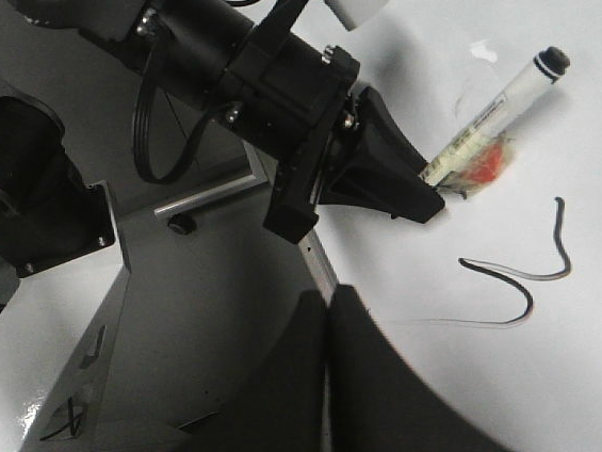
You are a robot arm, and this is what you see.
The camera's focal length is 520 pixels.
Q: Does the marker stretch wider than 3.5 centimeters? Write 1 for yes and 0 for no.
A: 0
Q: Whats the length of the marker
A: 9.4 centimeters
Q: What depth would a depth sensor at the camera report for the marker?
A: 25.0 centimeters
